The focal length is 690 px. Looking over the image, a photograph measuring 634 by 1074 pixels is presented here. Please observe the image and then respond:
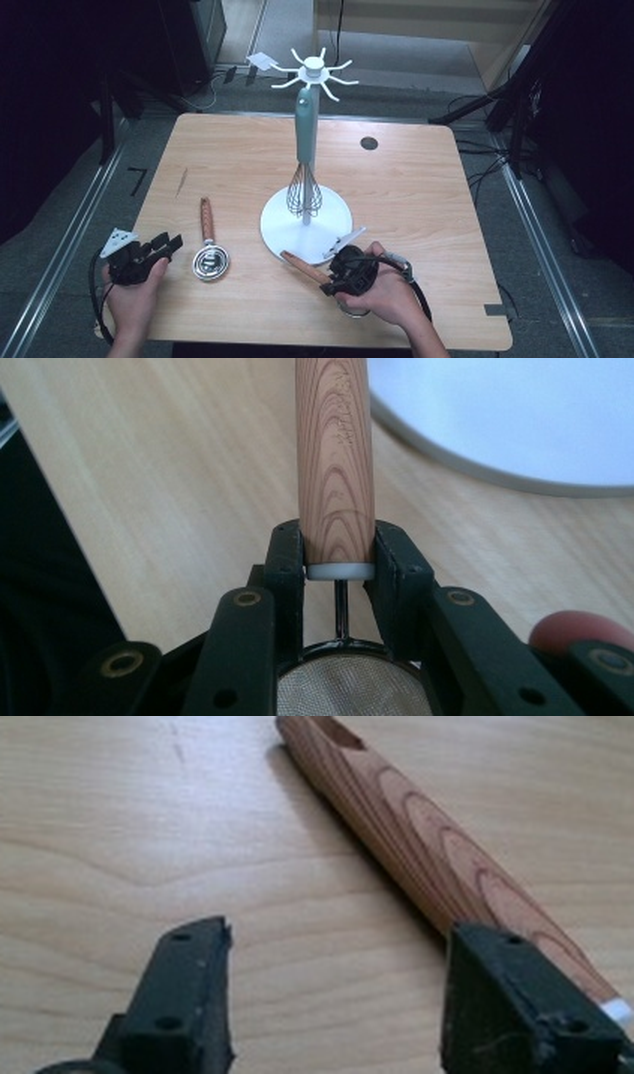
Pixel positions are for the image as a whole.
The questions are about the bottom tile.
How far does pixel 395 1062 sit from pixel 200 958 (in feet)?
0.204

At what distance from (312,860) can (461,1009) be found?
0.083m

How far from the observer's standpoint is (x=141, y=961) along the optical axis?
13.6cm

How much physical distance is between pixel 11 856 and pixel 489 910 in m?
0.104

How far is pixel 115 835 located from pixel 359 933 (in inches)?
2.39

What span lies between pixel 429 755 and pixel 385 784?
0.181 feet

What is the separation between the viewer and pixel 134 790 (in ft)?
0.563

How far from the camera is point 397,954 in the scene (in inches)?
6.29

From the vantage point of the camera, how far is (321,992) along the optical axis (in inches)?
5.71

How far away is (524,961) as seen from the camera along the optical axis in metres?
0.092

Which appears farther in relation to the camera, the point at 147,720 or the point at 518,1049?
the point at 147,720

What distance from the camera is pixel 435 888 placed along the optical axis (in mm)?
162

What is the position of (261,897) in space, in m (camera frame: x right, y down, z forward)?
(-0.013, 0.001, 0.159)

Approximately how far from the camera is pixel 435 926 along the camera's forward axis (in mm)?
166

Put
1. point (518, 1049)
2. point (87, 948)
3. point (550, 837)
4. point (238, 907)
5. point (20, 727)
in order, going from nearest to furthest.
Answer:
point (518, 1049), point (87, 948), point (238, 907), point (20, 727), point (550, 837)

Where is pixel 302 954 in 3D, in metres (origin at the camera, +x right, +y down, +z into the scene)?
(-0.003, 0.013, 0.151)

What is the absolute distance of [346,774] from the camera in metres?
0.183

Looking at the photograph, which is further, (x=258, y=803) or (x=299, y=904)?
(x=258, y=803)

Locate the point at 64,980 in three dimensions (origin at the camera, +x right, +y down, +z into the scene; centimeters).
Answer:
(-4.8, 1.6, 12.7)

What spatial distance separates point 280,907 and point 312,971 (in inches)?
0.73

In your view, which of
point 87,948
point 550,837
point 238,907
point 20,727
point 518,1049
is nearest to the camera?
point 518,1049

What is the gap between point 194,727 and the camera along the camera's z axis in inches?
7.80

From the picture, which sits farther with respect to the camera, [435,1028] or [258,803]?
[258,803]
